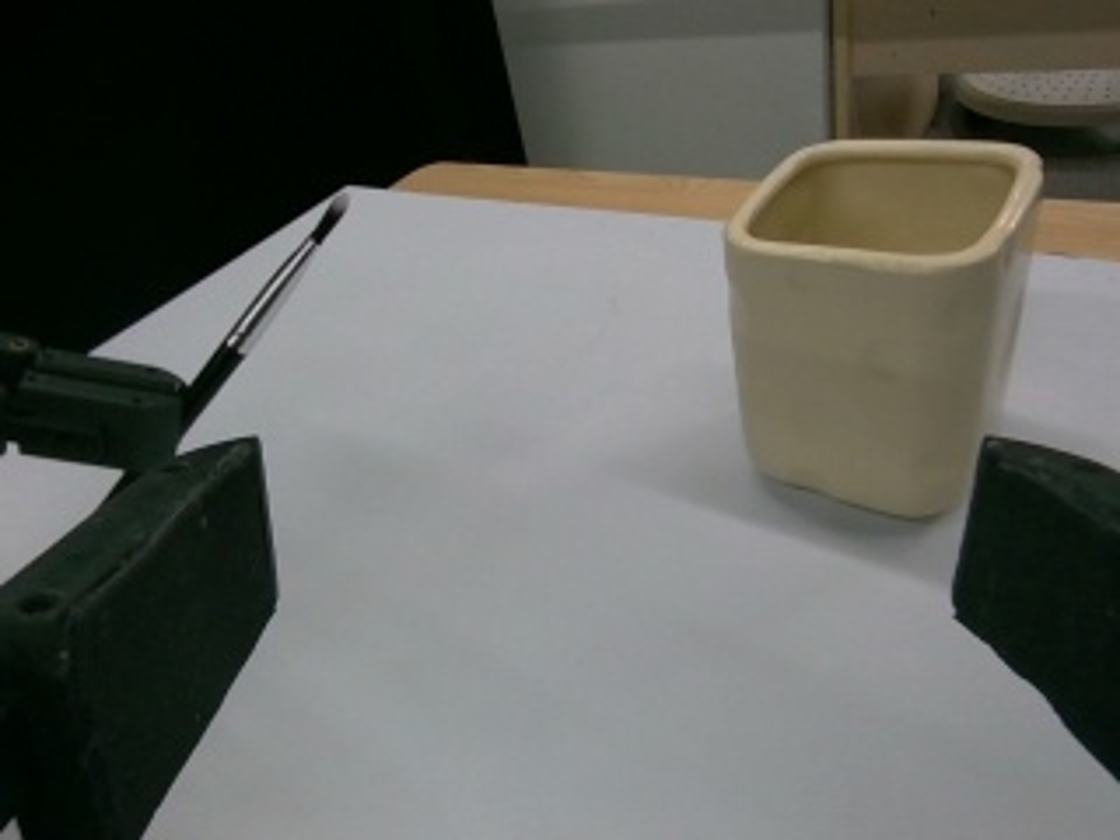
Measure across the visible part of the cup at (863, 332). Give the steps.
Physical span ~ 12.6 cm
Edges: (837, 498), (894, 142)
Span in the image = sqrt((894 - 837)**2 + (498 - 142)**2) = 361 px
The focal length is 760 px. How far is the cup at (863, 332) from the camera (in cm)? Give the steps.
Depth = focal length * physical span / span in the image = 760 * 12.6 / 361 = 26.5 cm
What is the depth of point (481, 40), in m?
1.525
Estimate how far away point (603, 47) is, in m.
1.617
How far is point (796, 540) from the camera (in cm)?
27.7
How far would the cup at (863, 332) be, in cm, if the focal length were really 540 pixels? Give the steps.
Depth = focal length * physical span / span in the image = 540 * 12.6 / 361 = 18.8 cm
